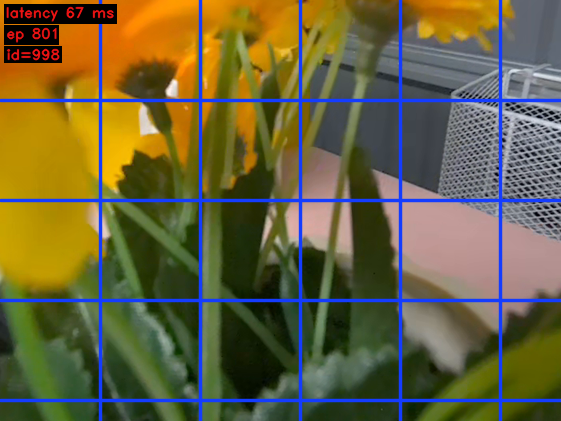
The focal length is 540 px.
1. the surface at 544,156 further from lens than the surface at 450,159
No
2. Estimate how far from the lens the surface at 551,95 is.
46.0 centimetres
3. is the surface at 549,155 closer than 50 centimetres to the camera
Yes
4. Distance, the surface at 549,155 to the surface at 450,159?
8.0 centimetres
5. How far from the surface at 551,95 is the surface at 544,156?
10.7 centimetres
